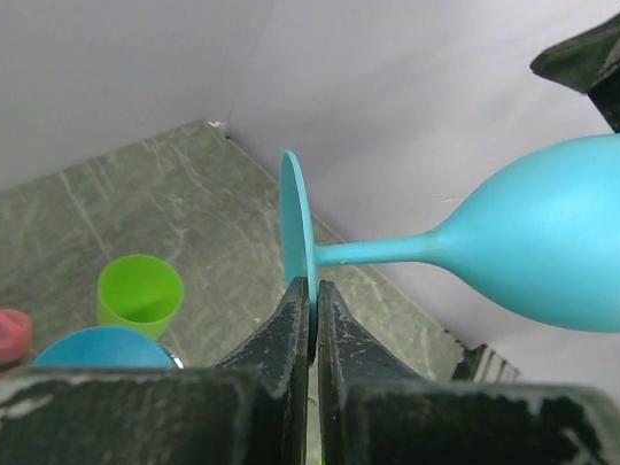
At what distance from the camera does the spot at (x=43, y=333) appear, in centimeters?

55.1 cm

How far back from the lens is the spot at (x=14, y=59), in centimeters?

51.7 cm

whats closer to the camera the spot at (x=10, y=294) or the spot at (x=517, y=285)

The spot at (x=517, y=285)

